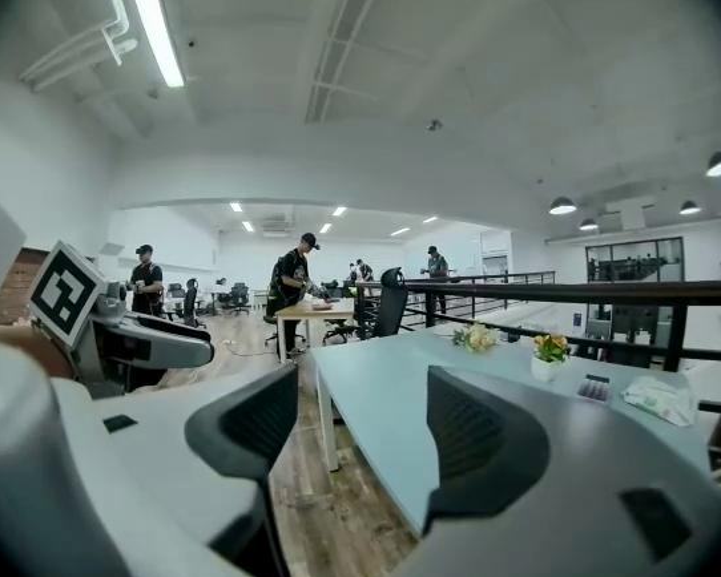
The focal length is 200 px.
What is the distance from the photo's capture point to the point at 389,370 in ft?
2.252

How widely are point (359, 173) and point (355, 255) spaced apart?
311.1 cm

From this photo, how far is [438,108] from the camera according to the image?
2091mm

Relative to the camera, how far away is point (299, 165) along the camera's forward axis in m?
2.369

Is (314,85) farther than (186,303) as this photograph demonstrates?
No

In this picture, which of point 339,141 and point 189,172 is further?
point 339,141

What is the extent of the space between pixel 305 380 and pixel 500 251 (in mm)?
5395

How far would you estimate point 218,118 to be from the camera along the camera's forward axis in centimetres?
188.4

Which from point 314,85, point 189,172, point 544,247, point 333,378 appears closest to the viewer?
point 333,378

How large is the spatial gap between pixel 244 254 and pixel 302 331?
3.428m

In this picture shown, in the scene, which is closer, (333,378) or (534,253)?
(333,378)

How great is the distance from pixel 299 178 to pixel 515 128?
11.365ft

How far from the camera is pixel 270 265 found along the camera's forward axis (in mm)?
5661

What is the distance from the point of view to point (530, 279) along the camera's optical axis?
4.481m

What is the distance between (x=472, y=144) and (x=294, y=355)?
460.7 cm

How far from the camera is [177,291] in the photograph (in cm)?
362.7

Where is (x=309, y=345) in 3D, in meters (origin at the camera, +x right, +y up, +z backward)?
(-0.817, -0.914, -3.136)

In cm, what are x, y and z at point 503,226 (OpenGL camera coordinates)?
(319.1, 132.5, -378.0)

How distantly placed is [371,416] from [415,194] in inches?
128.89

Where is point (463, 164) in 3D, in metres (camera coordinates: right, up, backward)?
(1.930, 2.281, -3.078)

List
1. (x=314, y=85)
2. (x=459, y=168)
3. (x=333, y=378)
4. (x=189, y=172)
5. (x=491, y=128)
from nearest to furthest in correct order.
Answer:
1. (x=333, y=378)
2. (x=314, y=85)
3. (x=189, y=172)
4. (x=491, y=128)
5. (x=459, y=168)

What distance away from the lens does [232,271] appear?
17.395ft

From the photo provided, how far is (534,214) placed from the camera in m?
4.008
